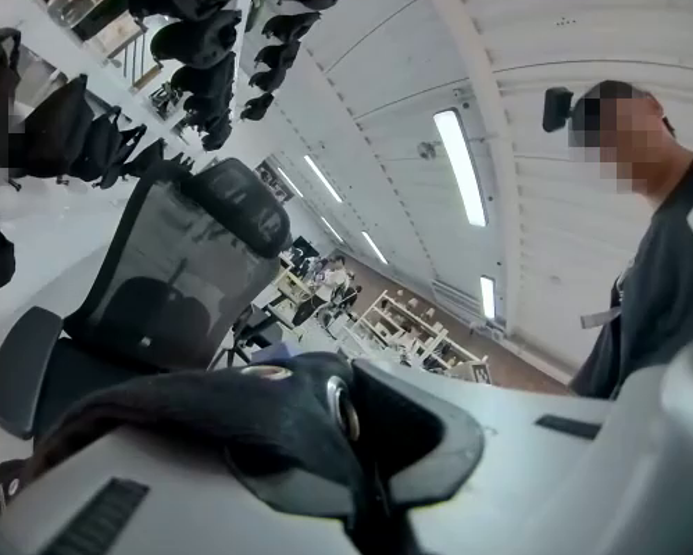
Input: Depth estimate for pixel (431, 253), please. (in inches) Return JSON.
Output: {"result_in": 164.0}
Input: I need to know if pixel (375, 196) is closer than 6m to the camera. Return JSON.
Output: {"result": true}
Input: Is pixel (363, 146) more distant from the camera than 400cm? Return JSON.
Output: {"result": false}
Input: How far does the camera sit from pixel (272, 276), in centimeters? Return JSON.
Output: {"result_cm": 76.4}
